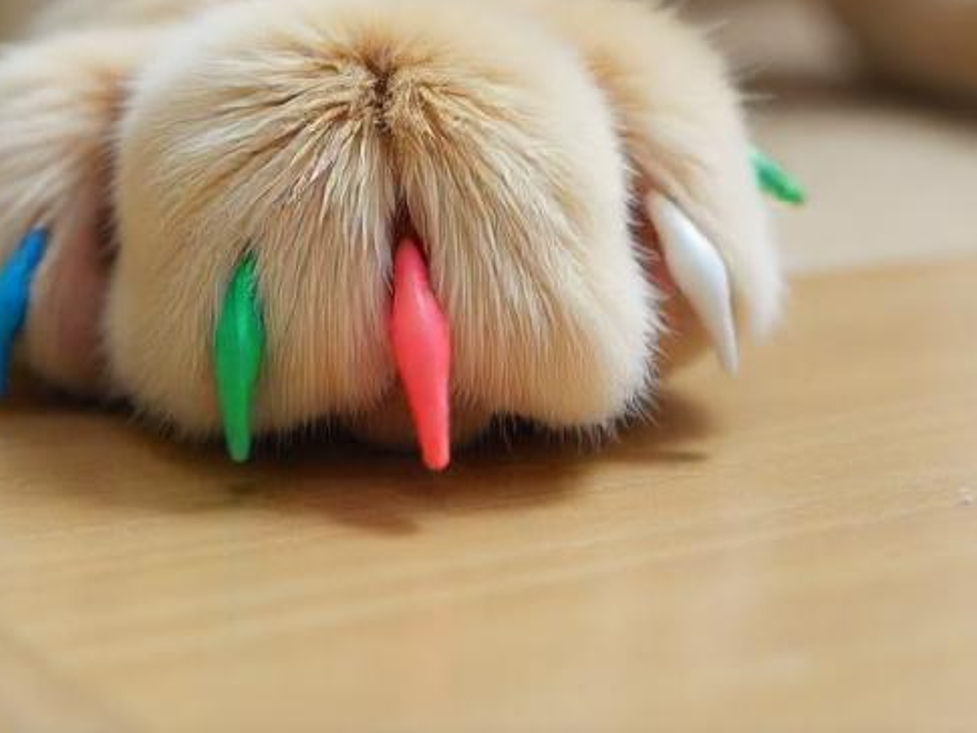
What is the longest measurement of the red nail cap at <422, 353> (cm)? Digits only.
=> 1.1
From this vantage point, how far off is the red nail cap at <422, 353> (cm)? Digits only.
=> 17.2
What's the depth to the blue nail cap at <7, 311> (cm)? Digits only.
=> 18.5
